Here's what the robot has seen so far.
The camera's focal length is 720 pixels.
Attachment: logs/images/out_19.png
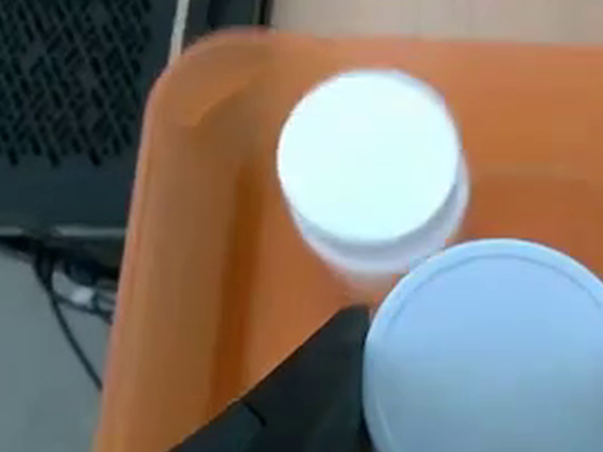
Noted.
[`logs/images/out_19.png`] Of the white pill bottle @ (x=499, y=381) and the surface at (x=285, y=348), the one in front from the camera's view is the white pill bottle @ (x=499, y=381).
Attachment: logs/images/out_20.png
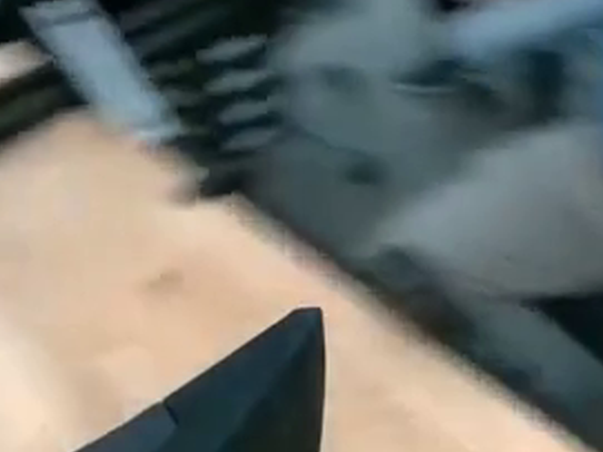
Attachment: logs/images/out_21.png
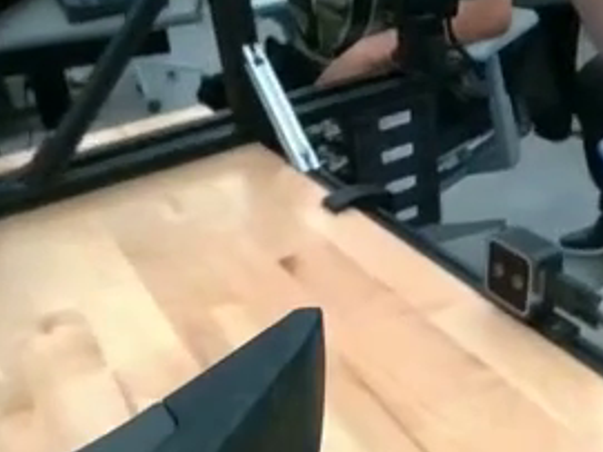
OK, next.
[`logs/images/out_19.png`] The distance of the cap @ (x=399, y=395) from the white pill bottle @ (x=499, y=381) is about 1.3 cm.
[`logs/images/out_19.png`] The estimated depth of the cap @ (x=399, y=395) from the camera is 9.0 cm.
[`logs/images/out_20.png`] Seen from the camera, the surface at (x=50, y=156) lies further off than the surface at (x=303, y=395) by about 60.0 cm.
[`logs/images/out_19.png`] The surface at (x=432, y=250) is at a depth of 14.4 cm.
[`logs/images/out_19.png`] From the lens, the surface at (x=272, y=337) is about 20.3 cm away.
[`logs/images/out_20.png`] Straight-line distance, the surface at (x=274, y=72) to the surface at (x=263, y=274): 41.2 cm.
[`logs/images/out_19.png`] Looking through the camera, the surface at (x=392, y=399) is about 9.0 cm away.
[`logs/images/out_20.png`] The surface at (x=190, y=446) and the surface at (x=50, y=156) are 66.5 cm apart.
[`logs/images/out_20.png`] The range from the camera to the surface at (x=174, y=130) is 74.2 cm.
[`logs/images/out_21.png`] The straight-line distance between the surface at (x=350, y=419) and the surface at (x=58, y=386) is 19.3 cm.
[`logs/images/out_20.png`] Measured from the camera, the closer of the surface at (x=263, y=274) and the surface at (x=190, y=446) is the surface at (x=190, y=446).
